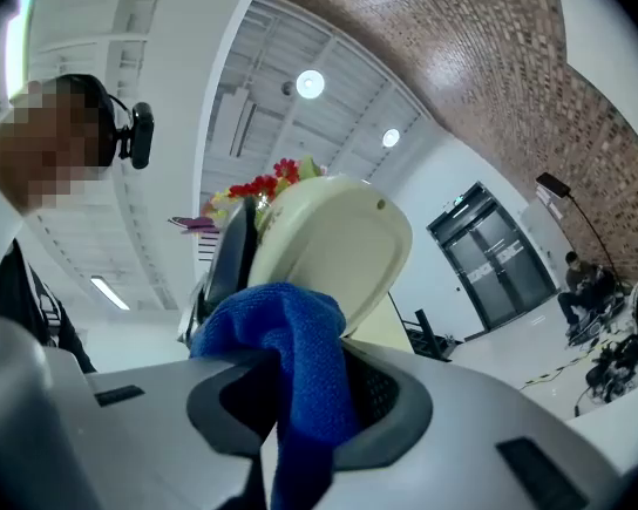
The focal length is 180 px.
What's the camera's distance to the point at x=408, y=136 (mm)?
In camera coordinates, the point at x=408, y=136 has a depth of 4703 millimetres.

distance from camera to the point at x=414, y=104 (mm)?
The camera sees the point at x=414, y=104 at a depth of 3566 millimetres.

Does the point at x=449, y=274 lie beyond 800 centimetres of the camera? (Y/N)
N

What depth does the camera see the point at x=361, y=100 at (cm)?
From the viewpoint of this photo, the point at x=361, y=100 is 367.6 centimetres away.

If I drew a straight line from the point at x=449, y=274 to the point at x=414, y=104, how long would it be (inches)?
Straight-line distance, the point at x=449, y=274 to the point at x=414, y=104: 182.3 inches.

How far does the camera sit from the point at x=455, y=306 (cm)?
The estimated depth of the point at x=455, y=306 from the camera is 383.8 centimetres.

